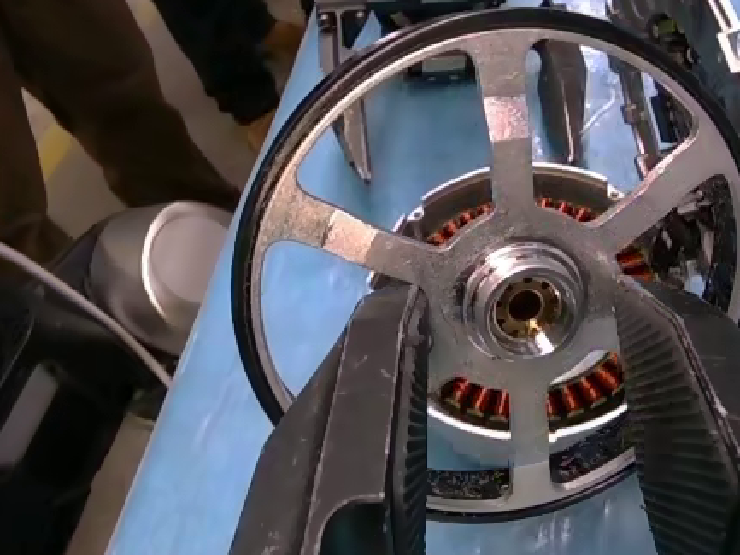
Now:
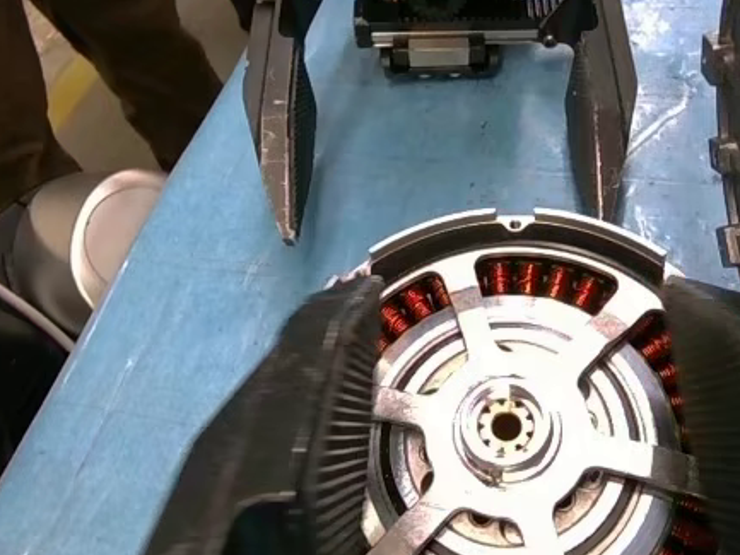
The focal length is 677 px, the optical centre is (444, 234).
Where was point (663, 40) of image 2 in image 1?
[594, 61]
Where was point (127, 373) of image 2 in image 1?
hidden
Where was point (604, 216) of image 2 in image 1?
[564, 167]
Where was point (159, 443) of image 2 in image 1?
[278, 352]
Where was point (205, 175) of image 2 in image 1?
hidden
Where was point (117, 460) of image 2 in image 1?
hidden
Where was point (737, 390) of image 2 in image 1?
on the gripper
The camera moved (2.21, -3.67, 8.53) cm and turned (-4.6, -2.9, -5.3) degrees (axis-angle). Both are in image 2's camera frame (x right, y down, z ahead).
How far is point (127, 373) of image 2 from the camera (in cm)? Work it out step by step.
Same point in image 1: hidden, so can't triangulate
Estimated depth ≈ 19.0 cm
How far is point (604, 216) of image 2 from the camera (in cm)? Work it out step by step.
Same point in image 1: (564, 167)
Lens distortion: small
Without the rotation = (564, 167) rotated by (4.6, 2.9, 5.3) degrees = (610, 124)
Parallax in y = 124 - 216 = -92 px
Pixels from centre = 124 - 234 = -110 px
Depth = (focal length · move down - pixels from centre · move ahead) / parallax = (677 · (-3.67) - (-110) · 8.53) / (-92) = (-2484.59 - (-938.3)) / (-92) = -1546.29 / (-92) = 16.8 cm
